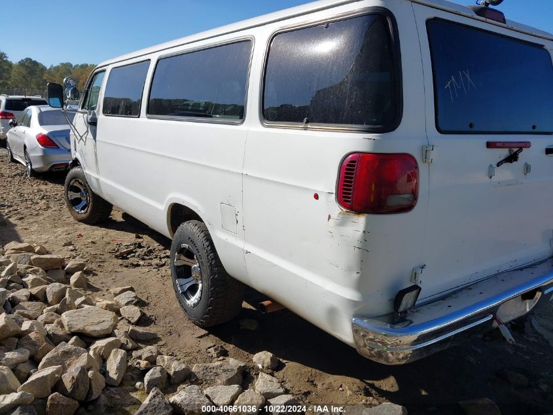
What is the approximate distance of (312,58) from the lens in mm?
2439

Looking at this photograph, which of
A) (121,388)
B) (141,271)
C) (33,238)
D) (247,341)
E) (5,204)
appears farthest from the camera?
(5,204)

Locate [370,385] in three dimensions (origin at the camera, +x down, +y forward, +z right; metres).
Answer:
(1.18, 2.97, 0.62)

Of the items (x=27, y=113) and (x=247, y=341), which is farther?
(x=27, y=113)

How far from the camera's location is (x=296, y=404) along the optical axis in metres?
2.67

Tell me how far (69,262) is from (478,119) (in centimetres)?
418

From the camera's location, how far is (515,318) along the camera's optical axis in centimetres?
276

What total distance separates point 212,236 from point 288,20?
1.50m

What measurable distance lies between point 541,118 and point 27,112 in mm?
10279

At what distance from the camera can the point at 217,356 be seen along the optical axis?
3270 millimetres

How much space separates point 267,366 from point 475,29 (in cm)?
250

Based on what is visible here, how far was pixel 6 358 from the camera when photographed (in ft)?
8.82

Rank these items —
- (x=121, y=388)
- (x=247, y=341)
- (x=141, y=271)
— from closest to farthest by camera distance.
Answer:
(x=121, y=388) → (x=247, y=341) → (x=141, y=271)

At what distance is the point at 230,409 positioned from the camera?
2625mm

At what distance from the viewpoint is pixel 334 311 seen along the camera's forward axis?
7.52 feet

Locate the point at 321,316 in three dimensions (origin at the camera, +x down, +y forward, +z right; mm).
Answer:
(585, 2389, 242)

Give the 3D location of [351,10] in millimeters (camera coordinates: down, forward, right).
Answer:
(-992, 2248, 376)

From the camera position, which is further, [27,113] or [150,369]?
[27,113]

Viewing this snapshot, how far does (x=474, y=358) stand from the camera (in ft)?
11.1

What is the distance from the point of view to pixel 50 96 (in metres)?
5.50

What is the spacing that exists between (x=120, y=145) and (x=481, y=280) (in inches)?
140

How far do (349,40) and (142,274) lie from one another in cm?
344

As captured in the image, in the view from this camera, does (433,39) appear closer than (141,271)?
Yes
